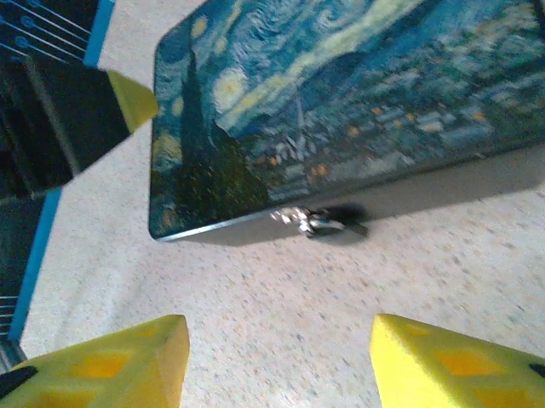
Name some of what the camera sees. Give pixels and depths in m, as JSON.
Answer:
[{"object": "metal fitting", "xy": [317, 221], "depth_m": 0.183}]

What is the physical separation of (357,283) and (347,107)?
125 mm

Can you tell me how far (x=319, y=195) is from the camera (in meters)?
0.165

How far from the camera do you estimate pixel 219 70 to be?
0.227 metres

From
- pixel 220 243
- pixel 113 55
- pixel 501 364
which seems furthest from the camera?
pixel 113 55

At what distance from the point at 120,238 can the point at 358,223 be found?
329mm

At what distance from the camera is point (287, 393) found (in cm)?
24.9

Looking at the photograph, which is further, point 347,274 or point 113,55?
point 113,55

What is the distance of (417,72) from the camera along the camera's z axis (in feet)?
0.467

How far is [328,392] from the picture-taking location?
23.0 centimetres

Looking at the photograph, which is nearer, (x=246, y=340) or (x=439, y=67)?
(x=439, y=67)

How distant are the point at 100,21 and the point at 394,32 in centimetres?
71.3

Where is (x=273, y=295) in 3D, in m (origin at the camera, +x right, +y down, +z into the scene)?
(0.000, 0.072, 0.271)

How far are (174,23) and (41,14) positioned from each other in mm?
337

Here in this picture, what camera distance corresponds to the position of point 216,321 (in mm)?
304

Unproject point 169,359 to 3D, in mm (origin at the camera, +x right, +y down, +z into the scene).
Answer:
(-25, 37, 80)

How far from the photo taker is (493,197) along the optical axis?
0.191 metres

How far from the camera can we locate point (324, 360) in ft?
0.773
